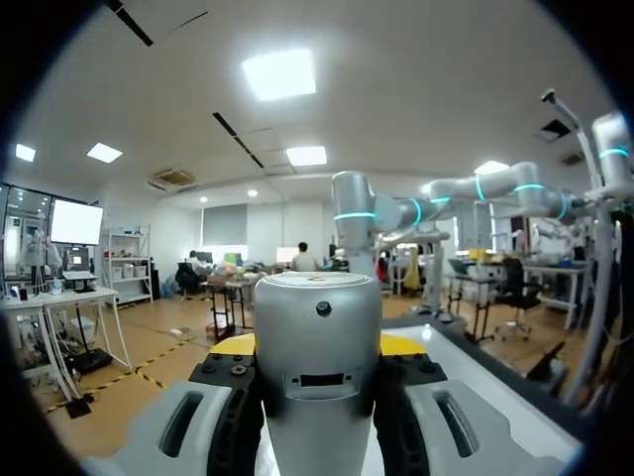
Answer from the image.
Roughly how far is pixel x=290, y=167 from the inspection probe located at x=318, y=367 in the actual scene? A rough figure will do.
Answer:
~4.0m
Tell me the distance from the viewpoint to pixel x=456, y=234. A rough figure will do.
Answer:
~4.4m
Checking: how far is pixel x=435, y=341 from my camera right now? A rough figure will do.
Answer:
~0.5m
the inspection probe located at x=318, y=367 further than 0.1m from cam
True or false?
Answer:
false
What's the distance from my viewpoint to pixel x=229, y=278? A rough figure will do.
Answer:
~2.1m
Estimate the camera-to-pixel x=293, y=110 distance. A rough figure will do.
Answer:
~2.0m
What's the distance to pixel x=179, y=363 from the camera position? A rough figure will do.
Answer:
~1.4m
